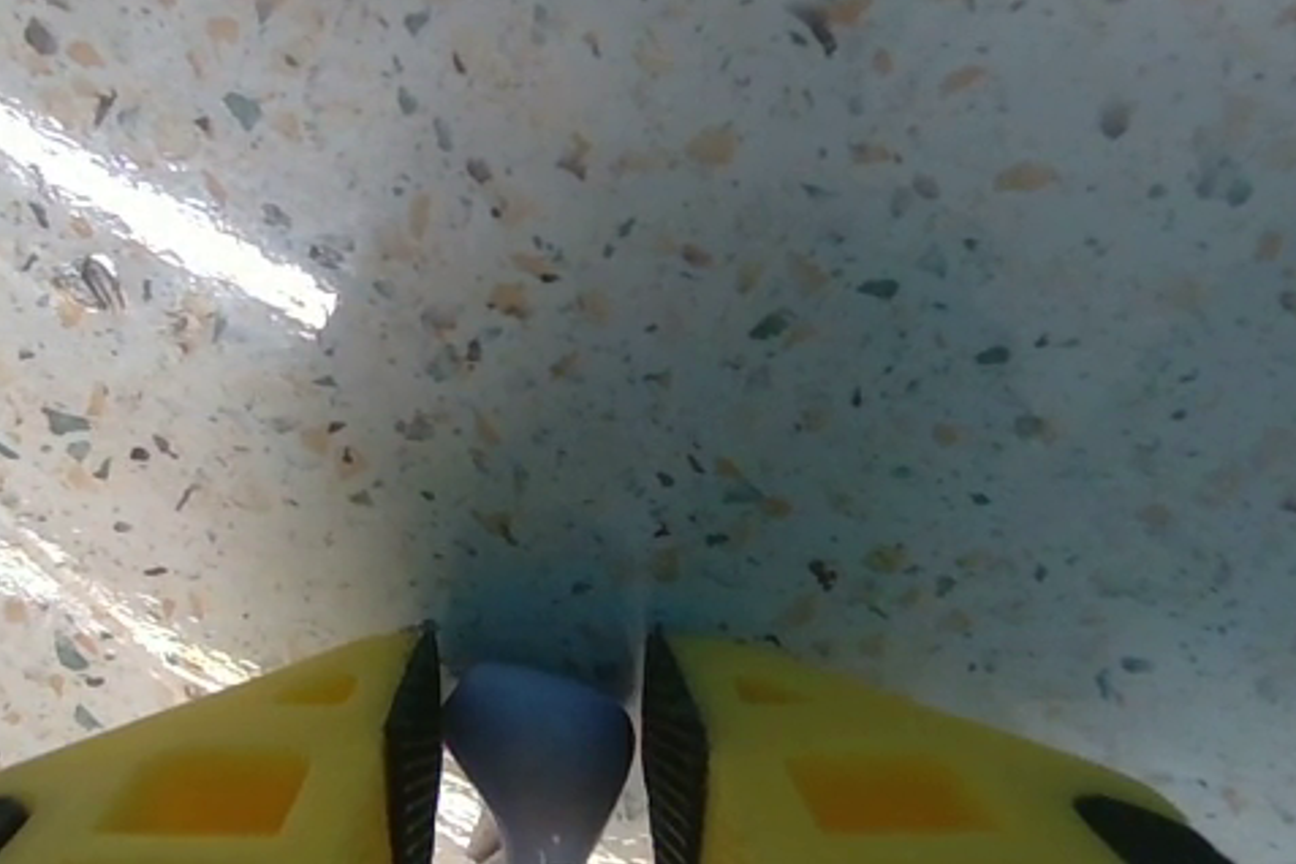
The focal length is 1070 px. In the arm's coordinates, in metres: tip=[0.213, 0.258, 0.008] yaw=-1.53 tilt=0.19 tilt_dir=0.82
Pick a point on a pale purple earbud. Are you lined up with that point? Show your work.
Pale purple earbud: pixel (536, 759)
Going straight down, the gripper lands at: (541, 688)
Error right in the picture ≈ 0.000 m
Error up in the picture ≈ -0.002 m
Picture right, in the arm's axes = (cos(yaw), sin(yaw)) = (cos(-1.53), sin(-1.53)) = (0.041, -0.999)
Picture up, in the arm's axes = (-sin(yaw), cos(yaw)) = (0.999, 0.041)
Move = error right · picture right + error up · picture up = 0.000 · (0.041, -0.999) + (-0.002) · (0.999, 0.041) = (-0.002, 0.000) m
Target = tip + move = (0.213, 0.258) + (-0.002, 0.000) = (0.211, 0.258) m
Length of the move = √((-0.002)² + 0.000²) = 0.002 m
Lined up (within 0.02 m)? 0.002 < 0.02, so yes
